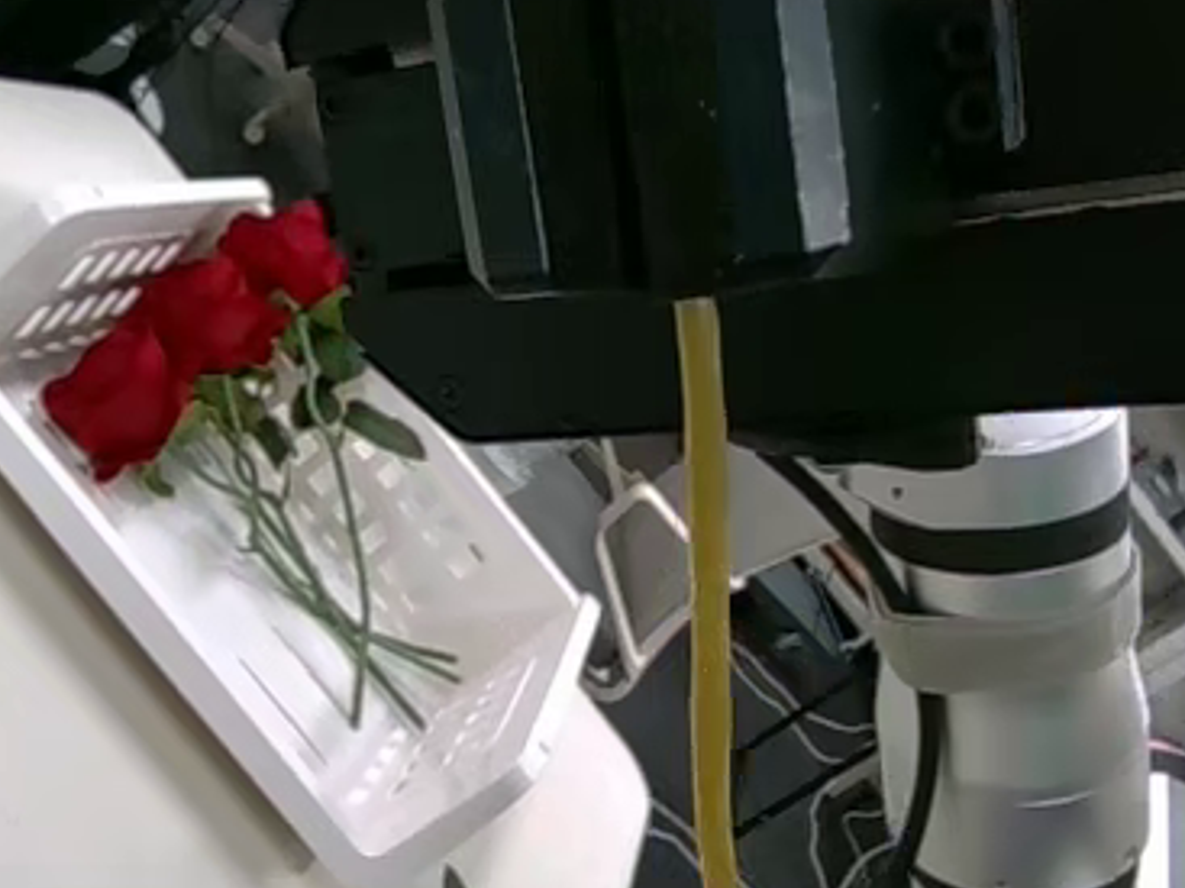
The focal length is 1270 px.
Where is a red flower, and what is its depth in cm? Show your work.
Location: (127, 395)
Endpoints: (85, 355), (161, 451)
Apparent size = √((161 - 85)² + (451 - 355)²) = 122 px
Physical size ≈ 6.4 cm
Depth = focal length × physical size / apparent size = 1270 × 6.4 / 122 = 66.6 cm
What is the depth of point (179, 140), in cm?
315.8
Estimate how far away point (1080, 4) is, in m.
0.12
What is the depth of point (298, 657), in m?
0.72
